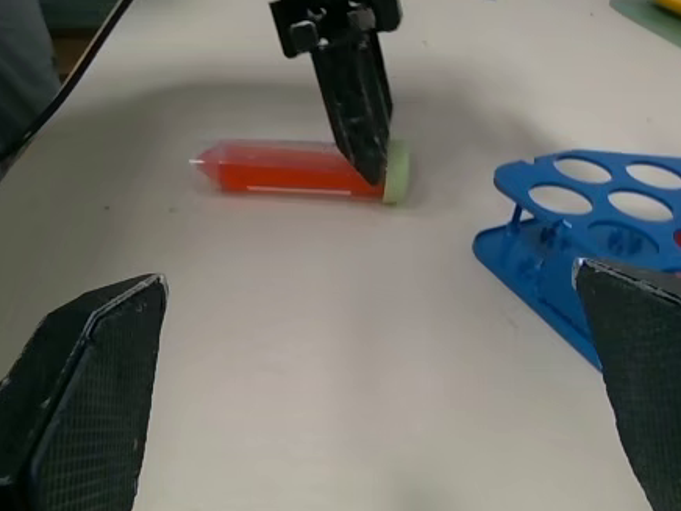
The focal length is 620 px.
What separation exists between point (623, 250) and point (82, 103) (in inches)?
13.13

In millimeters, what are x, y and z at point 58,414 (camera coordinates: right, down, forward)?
(-29, 16, 61)

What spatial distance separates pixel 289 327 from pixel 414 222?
0.337ft

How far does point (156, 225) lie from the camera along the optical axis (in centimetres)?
29.9

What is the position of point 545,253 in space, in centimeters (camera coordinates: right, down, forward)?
(9.2, -0.1, 28.0)

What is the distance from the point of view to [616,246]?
0.26 m

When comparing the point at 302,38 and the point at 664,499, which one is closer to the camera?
the point at 664,499

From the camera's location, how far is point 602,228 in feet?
0.89

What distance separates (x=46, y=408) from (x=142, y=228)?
0.25m

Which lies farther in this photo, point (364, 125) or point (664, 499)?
point (364, 125)

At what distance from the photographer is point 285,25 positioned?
0.30 meters

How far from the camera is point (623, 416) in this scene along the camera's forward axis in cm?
8.9

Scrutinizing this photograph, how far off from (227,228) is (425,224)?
102 mm

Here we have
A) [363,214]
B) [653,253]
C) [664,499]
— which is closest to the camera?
[664,499]

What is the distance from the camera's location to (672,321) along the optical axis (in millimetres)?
77

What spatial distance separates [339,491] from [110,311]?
139 mm

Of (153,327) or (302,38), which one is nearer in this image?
(153,327)

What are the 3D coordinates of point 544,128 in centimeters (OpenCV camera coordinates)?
(14.0, -8.7, 42.9)

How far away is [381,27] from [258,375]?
6.84 inches

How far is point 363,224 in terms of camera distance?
1.037 ft

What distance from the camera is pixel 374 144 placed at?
0.31 metres

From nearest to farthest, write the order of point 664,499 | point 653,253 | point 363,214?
point 664,499
point 653,253
point 363,214

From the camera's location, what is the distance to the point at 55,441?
60 millimetres
